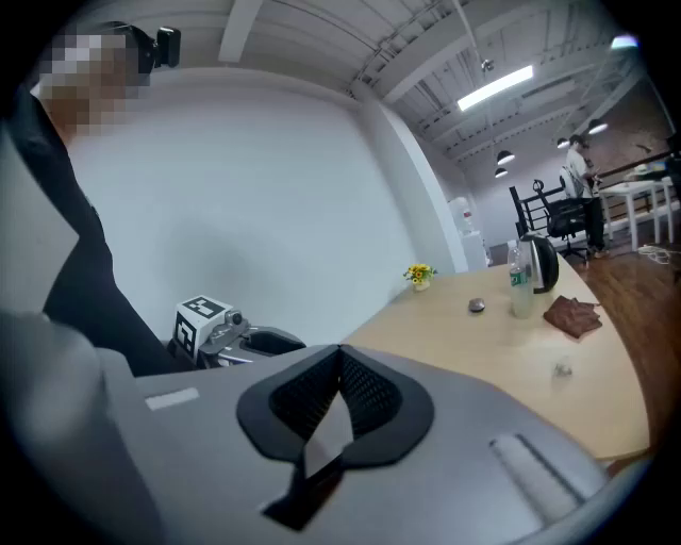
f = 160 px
The distance between the lens and the spot at pixel x=419, y=330 is 586 millimetres.
The distance between the lens and the spot at pixel x=462, y=308 is 583 millimetres.
The segment joining the spot at pixel x=362, y=249 and the spot at pixel x=389, y=250 has a length of 279 millimetres.
